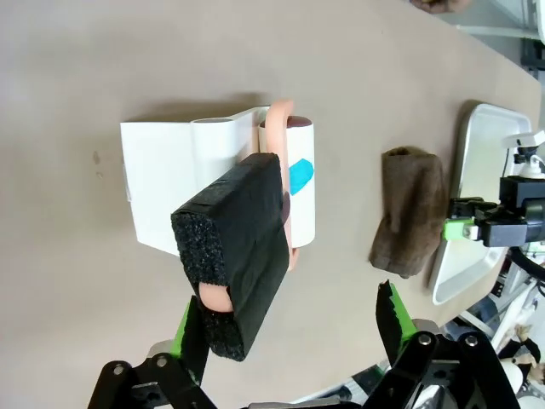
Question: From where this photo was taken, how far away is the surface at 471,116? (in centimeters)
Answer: 36.5

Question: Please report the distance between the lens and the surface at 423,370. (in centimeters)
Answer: 7.6

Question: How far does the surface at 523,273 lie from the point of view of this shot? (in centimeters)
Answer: 155.4

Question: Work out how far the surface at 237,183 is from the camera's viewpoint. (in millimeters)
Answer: 126

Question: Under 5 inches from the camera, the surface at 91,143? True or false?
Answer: false

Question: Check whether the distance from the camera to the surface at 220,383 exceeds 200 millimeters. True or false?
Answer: true

